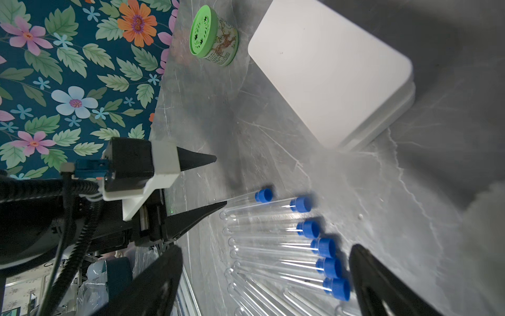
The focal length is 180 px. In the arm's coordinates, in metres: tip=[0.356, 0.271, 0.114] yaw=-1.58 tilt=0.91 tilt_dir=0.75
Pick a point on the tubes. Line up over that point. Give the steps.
Tubes: pixel (272, 245)
Where the gripper would land: (333, 223)
Gap right in the image ~ -0.076 m
Gap up in the image ~ -0.035 m
Image right, in the arm's axes = (cos(yaw), sin(yaw)) = (cos(-1.58), sin(-1.58)) = (-0.009, -1.000)
Image up, in the arm's axes = (-sin(yaw), cos(yaw)) = (1.000, -0.009)
Move = gap right * image right + gap up * image up = -0.076 * (-0.009, -1.000) + (-0.035) * (1.000, -0.009) = (-0.034, 0.076) m
Target = tip + move = (0.356, 0.271) + (-0.034, 0.076) = (0.322, 0.347) m
Distance to move = sqrt((-0.034)**2 + 0.076**2) = 0.083 m
Lined up before the move (within 0.02 m)? 0.083 >= 0.02, so no
